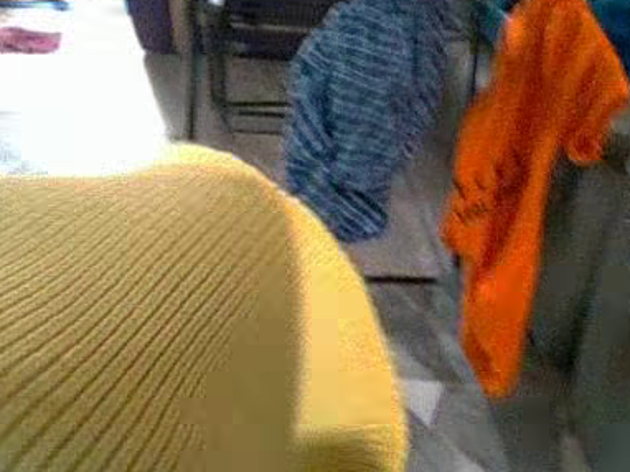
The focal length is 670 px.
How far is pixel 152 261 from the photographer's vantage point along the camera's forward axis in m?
0.083

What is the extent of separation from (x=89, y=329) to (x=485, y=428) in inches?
43.36

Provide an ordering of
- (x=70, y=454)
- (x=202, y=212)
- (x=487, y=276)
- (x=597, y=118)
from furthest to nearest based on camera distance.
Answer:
(x=487, y=276), (x=597, y=118), (x=202, y=212), (x=70, y=454)

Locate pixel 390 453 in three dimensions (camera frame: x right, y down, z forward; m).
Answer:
(0.013, 0.037, 0.119)

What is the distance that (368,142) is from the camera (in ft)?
2.365

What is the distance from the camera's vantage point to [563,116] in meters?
0.733

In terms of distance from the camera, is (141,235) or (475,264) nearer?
(141,235)

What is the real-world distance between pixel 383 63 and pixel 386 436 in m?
0.609

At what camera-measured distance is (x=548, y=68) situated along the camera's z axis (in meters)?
0.717

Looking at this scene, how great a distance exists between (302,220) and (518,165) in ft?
2.387

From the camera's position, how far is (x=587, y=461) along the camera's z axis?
97.0 centimetres

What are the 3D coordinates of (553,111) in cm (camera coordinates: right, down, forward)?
(27.3, -14.2, 73.6)

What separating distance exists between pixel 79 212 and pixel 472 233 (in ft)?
2.617

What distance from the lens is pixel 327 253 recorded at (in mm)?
121

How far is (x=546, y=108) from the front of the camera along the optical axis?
74.1 cm

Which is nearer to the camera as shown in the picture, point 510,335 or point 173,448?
point 173,448

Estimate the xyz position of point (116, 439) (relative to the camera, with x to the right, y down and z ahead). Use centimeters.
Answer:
(-2.0, 2.0, 7.2)

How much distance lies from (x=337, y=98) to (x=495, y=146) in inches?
8.79

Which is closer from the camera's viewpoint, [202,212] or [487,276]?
[202,212]

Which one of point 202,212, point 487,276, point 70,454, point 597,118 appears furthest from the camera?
point 487,276

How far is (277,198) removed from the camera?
109mm

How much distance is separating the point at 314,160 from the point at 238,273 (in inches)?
25.02

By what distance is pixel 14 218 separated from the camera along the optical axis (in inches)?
3.27
